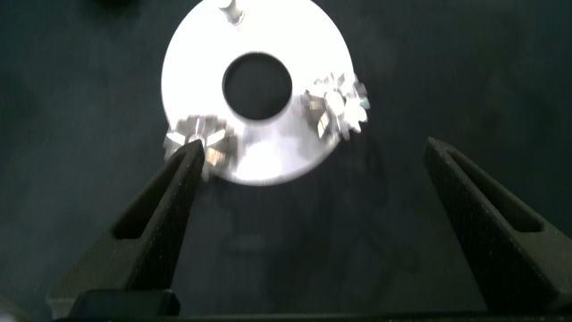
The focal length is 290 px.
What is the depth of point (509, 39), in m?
0.198
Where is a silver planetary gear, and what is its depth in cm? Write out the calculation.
Location: (207, 129)
Opposite edges: (173, 128), (233, 159)
Size in pixels = √((233 − 173)² + (159 − 128)²) = 68 px
Real size ≈ 4.6 cm
Depth = focal length × real size / size in pixels = 290 × 4.6 / 68 = 19.6 cm
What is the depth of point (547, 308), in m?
0.065
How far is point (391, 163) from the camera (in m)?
0.216
